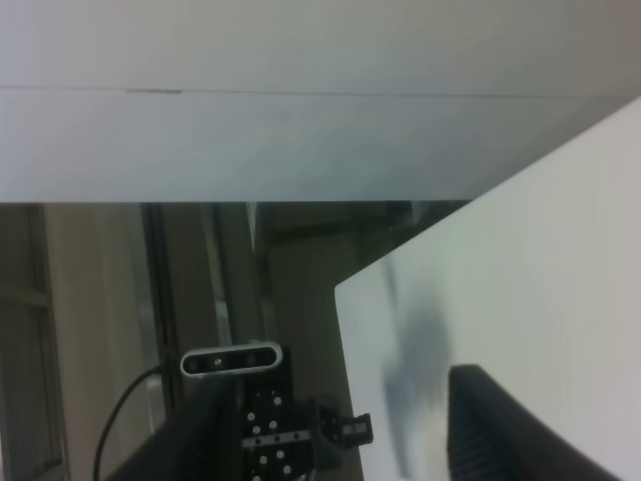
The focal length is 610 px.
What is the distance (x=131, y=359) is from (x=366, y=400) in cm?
171.6

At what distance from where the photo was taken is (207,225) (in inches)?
92.44

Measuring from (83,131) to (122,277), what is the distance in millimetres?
1845

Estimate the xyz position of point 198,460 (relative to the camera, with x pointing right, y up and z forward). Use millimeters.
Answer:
(-18, -32, 89)

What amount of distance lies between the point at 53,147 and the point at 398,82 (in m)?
0.332

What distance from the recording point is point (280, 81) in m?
0.461

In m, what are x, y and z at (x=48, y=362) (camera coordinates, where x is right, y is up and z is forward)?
(-0.998, -0.437, 2.241)

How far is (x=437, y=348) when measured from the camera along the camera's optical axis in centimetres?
44.8

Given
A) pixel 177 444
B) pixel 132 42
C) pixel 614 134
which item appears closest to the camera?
pixel 177 444

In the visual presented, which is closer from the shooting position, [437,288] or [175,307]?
[437,288]

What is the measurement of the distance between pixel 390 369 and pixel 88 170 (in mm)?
367

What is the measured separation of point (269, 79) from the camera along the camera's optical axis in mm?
459

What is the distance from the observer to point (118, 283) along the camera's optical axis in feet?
7.522

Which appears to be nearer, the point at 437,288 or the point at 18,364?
the point at 437,288

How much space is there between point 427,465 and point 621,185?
361mm

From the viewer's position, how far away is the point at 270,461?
434 millimetres

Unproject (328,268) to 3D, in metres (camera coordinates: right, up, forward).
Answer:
(0.018, -0.095, 2.206)

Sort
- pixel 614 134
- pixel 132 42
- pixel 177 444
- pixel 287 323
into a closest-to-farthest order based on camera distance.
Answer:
pixel 177 444, pixel 614 134, pixel 132 42, pixel 287 323

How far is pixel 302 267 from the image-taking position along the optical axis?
2.195m

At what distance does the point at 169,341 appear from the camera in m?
2.280

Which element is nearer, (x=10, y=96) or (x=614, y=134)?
(x=614, y=134)

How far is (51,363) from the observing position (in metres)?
2.236

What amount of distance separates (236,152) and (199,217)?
1784mm
